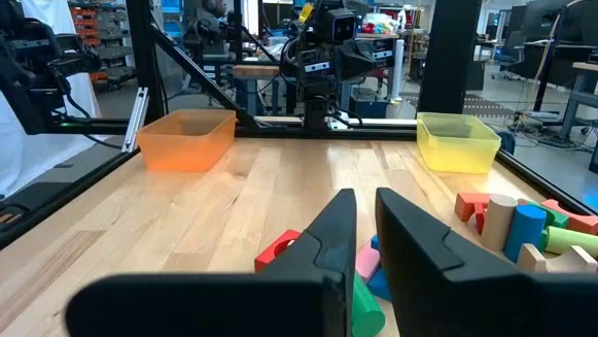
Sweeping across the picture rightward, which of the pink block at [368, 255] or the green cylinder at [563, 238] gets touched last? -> The green cylinder.
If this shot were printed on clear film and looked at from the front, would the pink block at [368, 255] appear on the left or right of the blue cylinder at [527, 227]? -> Left.
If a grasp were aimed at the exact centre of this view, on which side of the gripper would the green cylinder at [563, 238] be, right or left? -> Right.
